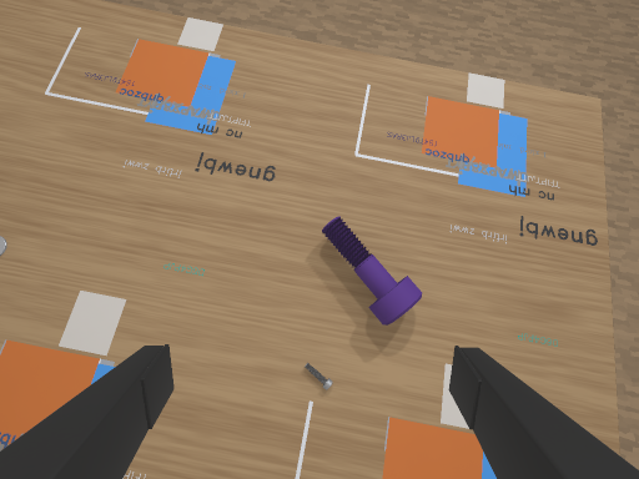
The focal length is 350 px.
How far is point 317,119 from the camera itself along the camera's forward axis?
0.329 metres

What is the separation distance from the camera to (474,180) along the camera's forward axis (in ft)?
1.048

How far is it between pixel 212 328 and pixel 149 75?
0.245 meters

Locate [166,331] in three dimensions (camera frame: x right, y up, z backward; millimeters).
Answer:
(-116, -70, -268)

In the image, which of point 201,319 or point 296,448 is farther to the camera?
point 201,319

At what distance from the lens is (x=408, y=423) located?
0.259 metres

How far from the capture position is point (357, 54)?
0.353m

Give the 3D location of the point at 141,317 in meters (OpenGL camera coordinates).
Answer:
(-0.136, -0.060, -0.270)

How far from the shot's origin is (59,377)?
25.5 cm

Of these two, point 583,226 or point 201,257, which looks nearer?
point 201,257

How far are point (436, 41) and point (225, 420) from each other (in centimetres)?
176.0

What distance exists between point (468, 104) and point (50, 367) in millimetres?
418

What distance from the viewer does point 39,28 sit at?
1.121 ft

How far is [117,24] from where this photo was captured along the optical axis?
34.8cm

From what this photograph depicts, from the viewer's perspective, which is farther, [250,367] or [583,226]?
[583,226]

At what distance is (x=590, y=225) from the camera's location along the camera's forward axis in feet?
1.026

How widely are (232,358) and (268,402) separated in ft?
0.136
